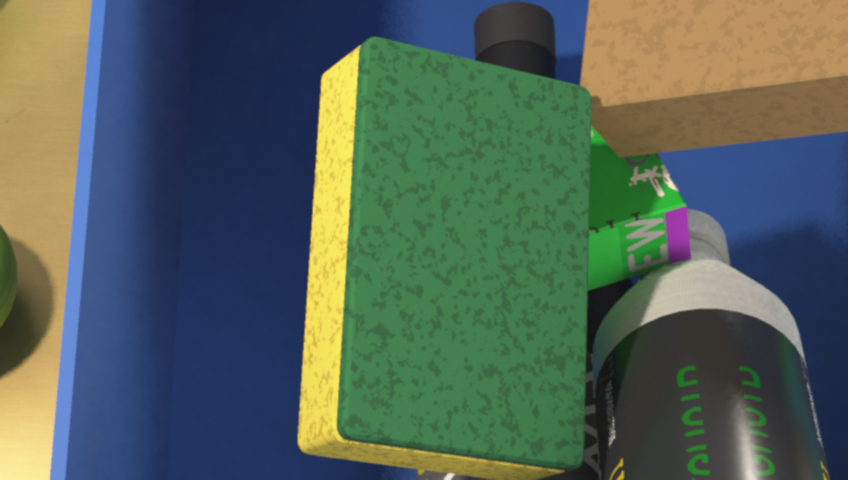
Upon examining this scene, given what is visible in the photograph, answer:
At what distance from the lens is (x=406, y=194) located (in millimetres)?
522

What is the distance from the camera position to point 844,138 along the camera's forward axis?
725 mm

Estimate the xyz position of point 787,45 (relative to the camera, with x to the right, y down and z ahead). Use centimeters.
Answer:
(10.4, -5.5, 54.0)

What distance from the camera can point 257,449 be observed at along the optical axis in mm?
668

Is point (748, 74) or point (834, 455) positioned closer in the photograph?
point (748, 74)

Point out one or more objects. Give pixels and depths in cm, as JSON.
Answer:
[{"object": "bottle", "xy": [703, 376], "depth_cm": 53.0}]

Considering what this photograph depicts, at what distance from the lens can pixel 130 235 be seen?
1.949 feet

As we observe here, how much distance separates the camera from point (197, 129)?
0.732 meters

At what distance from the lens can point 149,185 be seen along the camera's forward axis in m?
0.635

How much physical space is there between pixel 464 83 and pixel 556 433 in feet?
0.336

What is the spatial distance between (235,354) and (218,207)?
62mm

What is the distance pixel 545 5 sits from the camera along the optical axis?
75.7 centimetres

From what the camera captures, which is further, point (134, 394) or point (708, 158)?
point (708, 158)

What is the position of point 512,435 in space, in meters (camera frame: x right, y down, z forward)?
(0.024, 0.054, 0.519)

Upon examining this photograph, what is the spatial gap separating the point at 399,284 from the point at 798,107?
130 millimetres

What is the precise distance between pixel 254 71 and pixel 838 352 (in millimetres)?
249

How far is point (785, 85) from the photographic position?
1.762 ft

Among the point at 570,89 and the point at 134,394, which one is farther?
the point at 134,394
